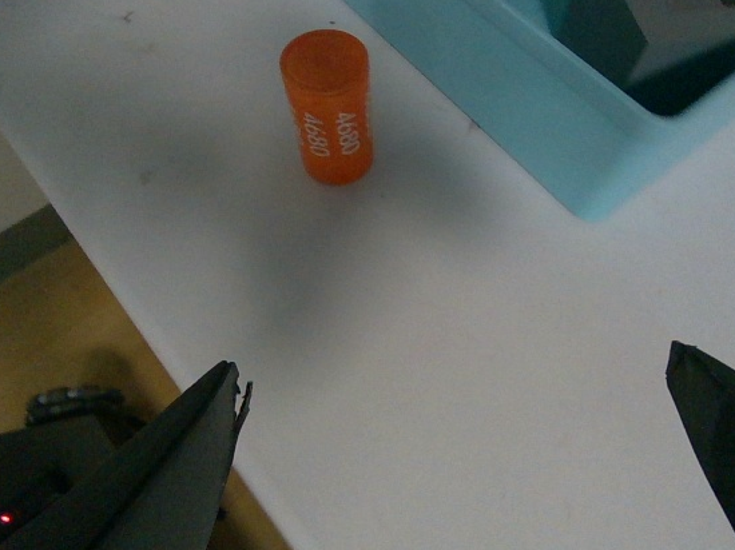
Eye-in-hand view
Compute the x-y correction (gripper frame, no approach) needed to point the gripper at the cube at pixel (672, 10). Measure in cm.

To center the cube at pixel (672, 10) on the tool axis, the gripper moves 14.6 centimetres to the right and 3.7 centimetres up.

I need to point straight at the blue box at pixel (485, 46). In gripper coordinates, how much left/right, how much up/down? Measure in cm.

Shift 4.3 centimetres to the right and 2.0 centimetres up.

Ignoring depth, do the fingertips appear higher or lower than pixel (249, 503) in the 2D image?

The fingertips are higher in the 2D image.

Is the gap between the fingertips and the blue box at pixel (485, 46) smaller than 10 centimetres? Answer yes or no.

no

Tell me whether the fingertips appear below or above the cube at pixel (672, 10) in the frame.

The fingertips appear below the cube at pixel (672, 10) in the frame.

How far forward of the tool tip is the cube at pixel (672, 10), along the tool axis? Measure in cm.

Estimated 24.0 centimetres.

